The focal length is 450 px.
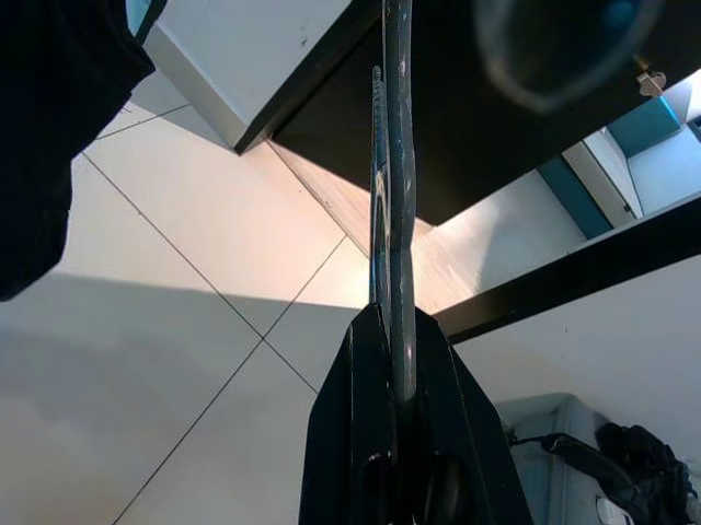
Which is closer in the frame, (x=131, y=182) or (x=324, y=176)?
(x=131, y=182)

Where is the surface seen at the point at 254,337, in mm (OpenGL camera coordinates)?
(-205, -186, -963)

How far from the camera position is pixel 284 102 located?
3.428ft

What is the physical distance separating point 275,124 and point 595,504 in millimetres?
1181

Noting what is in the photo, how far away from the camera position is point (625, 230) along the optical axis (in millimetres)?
1002

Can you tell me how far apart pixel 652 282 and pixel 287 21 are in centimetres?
95.8

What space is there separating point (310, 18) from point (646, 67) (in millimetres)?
878

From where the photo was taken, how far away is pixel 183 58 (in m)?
1.087

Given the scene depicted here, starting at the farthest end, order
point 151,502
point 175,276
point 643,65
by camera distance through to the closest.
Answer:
point 643,65 → point 175,276 → point 151,502

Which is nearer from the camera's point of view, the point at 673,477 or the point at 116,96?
the point at 116,96

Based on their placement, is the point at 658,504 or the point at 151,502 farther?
the point at 658,504

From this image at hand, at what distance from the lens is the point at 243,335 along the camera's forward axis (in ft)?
3.113

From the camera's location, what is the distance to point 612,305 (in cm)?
96.9

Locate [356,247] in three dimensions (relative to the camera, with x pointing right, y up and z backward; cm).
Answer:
(2.6, 1.6, -131.5)

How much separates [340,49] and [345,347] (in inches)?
39.91

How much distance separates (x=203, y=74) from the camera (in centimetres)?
108.9

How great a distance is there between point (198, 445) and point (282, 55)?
0.837 metres

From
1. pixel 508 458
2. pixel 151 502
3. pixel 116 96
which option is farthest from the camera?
pixel 151 502

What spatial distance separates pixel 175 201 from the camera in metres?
0.985

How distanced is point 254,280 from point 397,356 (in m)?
0.977

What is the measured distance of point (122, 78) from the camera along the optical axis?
22.0 cm

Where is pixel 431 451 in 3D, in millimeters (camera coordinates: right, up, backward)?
(12, -30, -65)

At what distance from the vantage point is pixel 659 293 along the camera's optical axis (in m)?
0.914
